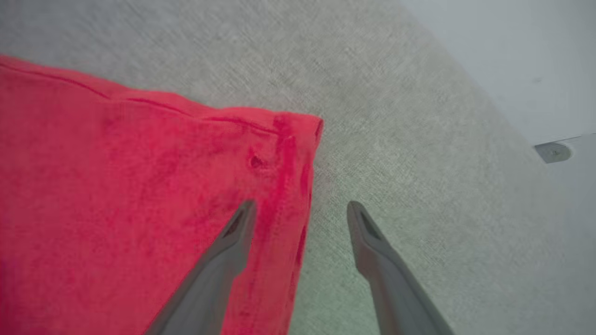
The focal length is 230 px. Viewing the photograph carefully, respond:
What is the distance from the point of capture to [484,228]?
0.502ft

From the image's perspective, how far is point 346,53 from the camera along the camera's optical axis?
0.141 m

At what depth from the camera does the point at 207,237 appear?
0.105 m

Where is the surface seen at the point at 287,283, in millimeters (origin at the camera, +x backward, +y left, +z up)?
(-111, 4, -57)

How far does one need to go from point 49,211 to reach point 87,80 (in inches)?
2.28

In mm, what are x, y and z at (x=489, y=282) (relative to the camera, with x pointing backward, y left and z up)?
(-149, -130, -78)

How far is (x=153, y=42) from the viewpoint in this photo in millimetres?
112

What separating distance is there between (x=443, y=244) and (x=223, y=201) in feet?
0.440

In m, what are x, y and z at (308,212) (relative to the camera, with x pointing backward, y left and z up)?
(-0.117, -0.006, -0.023)

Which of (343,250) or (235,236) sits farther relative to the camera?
(343,250)

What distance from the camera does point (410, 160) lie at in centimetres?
14.2

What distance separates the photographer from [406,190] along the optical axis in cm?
13.9

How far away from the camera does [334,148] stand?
130mm

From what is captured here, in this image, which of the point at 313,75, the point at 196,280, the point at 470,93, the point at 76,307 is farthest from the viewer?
the point at 470,93

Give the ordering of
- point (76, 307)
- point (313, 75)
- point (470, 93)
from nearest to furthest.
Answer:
1. point (76, 307)
2. point (313, 75)
3. point (470, 93)

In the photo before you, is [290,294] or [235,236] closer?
[235,236]

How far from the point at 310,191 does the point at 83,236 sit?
3.95 inches

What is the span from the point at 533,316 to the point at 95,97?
1.010 ft

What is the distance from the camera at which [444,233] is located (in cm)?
14.3

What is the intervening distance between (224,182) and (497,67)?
0.360 meters

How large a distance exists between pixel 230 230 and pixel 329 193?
5.9 cm

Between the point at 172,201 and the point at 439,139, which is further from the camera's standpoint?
the point at 439,139

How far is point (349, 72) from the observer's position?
0.140 meters
